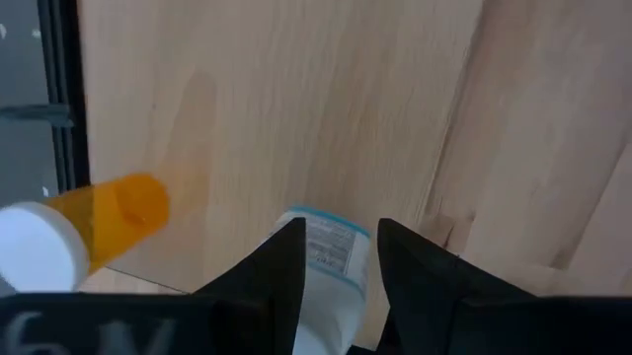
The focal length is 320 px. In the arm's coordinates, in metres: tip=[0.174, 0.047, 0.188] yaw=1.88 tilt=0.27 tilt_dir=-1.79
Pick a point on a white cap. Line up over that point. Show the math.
White cap: at (38, 248)
Spot straight below the gripper: (364, 194)
Error right in the picture ~ -0.127 m
Error up in the picture ~ -0.012 m
Picture right, in the arm's axes = (cos(yaw), sin(yaw)) = (cos(1.88), sin(1.88)) = (-0.304, 0.953)
Picture up, in the arm's axes = (-sin(yaw), cos(yaw)) = (-0.953, -0.304)
Move = error right * picture right + error up * picture up = -0.127 * (-0.304, 0.953) + (-0.012) * (-0.953, -0.304) = (0.050, -0.117) m
New position = tip + move = (0.174, 0.047) + (0.050, -0.117) = (0.224, -0.070) m
Length of the move = sqrt(0.050**2 + (-0.117)**2) = 0.127 m
Lined up before the move (within 0.02 m)? 0.127 >= 0.02, so no
